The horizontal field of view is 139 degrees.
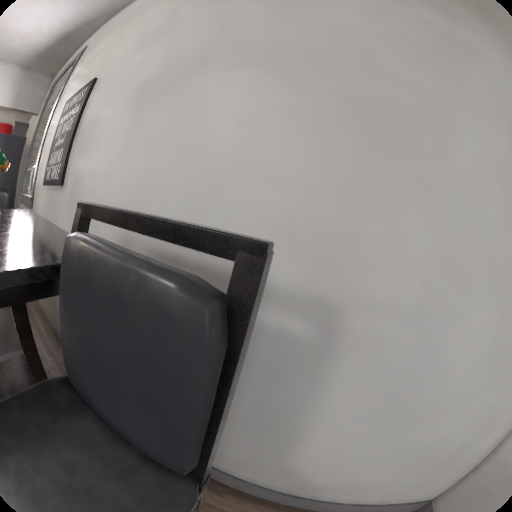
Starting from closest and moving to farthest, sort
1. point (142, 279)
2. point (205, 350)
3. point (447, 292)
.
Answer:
point (205, 350) < point (142, 279) < point (447, 292)

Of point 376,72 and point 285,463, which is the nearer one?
point 376,72

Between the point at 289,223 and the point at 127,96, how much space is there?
73.8 centimetres

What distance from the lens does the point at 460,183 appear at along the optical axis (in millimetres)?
242

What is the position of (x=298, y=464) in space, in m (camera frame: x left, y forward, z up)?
(-0.127, 0.403, -0.622)

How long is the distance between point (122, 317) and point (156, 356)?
0.07 meters

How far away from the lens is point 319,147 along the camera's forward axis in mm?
331

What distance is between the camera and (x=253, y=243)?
20.8 cm

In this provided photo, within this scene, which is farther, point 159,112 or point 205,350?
point 159,112

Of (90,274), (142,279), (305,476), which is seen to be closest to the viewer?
(142,279)

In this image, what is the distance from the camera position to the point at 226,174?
39.6 cm

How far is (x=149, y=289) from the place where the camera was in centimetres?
21.1

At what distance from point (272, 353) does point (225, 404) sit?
0.20 m

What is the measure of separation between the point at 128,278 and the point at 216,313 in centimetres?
12.2

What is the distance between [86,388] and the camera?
262 mm

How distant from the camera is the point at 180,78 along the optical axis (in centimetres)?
41.9

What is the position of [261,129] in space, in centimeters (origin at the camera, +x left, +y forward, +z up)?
(-1.1, 36.3, 24.7)

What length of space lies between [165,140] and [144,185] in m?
0.13

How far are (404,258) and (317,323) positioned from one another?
0.19 meters

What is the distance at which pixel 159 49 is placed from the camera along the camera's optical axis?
0.45m

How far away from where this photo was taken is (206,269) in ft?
1.41

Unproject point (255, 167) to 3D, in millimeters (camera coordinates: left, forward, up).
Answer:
(1, 374, 166)

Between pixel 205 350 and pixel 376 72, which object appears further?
pixel 376 72
